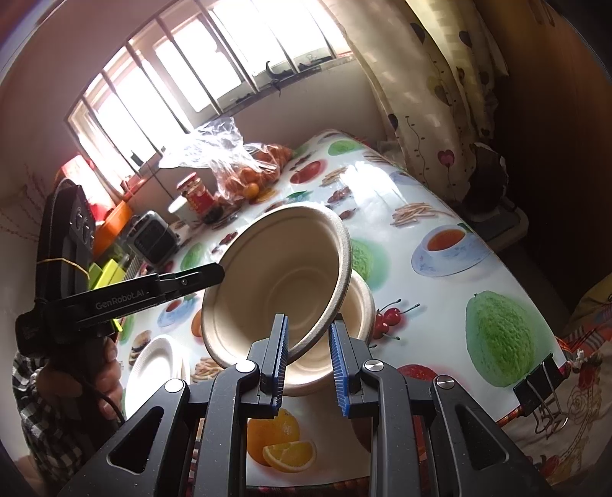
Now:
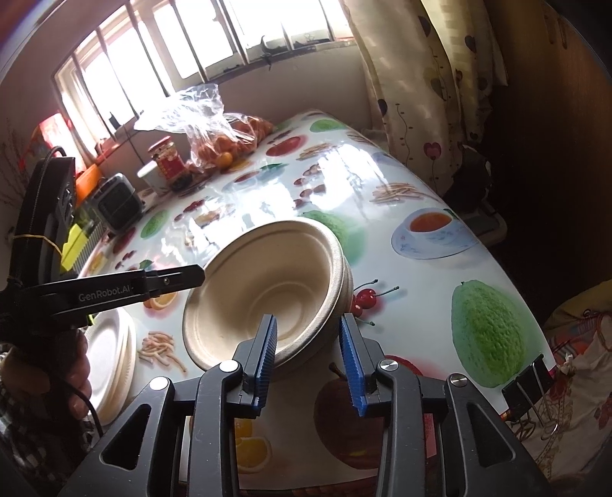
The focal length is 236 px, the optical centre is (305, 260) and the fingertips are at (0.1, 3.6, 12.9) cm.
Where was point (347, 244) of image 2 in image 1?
[372, 269]
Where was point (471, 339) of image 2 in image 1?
[484, 345]
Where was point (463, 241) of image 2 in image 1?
[475, 255]
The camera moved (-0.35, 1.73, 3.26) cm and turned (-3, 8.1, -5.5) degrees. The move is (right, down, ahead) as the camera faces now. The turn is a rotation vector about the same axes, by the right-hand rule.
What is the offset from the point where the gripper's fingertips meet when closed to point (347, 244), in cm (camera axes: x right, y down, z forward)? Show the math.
Match in image 1: (372, 269)
Lens distortion: small
With the camera's turn undone = (372, 269) rotated by (3, -8.1, 5.5) degrees = (337, 261)
Shift in y = 261 - 244 = 17 px
Pixels from centre = 261 - 260 = 1 px
Depth = (focal length × move down - pixels from centre × move ahead) / shift = (236 × 1.73 - 1 × 3.26) / 17 = (408.28 - 3.26) / 17 = 405.02 / 17 = 23.8 cm
Right of the camera = (x - centre x) × depth / focal length = (347 - 305) × 23.8 / 236 = 4.2 cm
Down from the camera = (y - centre y) × depth / focal length = (244 - 260) × 23.8 / 236 = -1.6 cm
Offset = (right, down, depth) - fingertips = (4.2, -1.6, 23.8) - (0.1, 3.6, 12.9) = (4.1, -5.2, 10.9) cm
Would closing now pinch that exact spot? no
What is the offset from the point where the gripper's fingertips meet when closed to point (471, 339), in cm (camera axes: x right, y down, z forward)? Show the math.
Match in image 1: (484, 345)
Lens distortion: too large to triangulate
Estimated depth ≈ 13.7 cm
Right of the camera ≈ 12.4 cm
Down from the camera ≈ 5.9 cm
Offset = (right, down, depth) - fingertips = (12.4, 5.9, 13.7) - (0.1, 3.6, 12.9) = (12.3, 2.3, 0.8) cm
Would closing now pinch that exact spot? no
